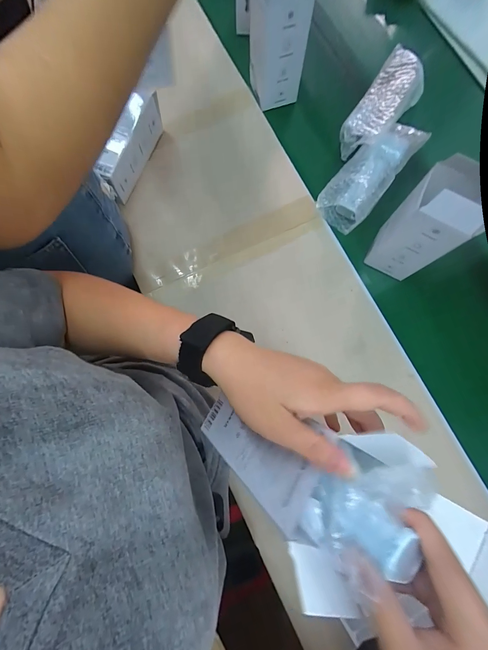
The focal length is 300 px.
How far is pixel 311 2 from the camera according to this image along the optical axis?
16.34 inches

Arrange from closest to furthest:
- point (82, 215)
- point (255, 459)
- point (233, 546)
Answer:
point (255, 459)
point (82, 215)
point (233, 546)

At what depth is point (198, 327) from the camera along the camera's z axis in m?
0.220

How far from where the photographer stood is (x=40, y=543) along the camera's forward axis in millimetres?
130

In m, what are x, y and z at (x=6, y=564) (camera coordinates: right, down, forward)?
(-0.096, 0.097, 0.121)

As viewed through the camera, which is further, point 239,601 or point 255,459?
point 239,601

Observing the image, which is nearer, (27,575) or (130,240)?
(27,575)

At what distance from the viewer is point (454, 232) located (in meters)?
0.358

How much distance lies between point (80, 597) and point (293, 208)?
20.38 inches

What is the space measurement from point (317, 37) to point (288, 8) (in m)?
0.517

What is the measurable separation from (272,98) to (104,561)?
2.249 feet

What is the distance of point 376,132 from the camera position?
0.471m

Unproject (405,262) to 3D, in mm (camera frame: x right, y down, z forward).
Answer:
(250, -97, 461)

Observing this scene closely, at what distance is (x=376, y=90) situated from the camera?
50.8 centimetres

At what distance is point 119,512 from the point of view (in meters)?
0.154

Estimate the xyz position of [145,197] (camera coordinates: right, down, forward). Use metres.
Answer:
(-0.174, -0.224, 0.526)

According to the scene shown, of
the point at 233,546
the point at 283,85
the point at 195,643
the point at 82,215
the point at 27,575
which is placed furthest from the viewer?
the point at 233,546

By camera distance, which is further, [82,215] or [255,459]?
[82,215]

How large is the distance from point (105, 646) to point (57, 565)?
0.042m

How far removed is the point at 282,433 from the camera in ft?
0.616

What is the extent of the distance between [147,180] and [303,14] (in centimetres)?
33.5

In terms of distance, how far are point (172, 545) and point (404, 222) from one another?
46.5 centimetres

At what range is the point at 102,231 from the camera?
41.2cm
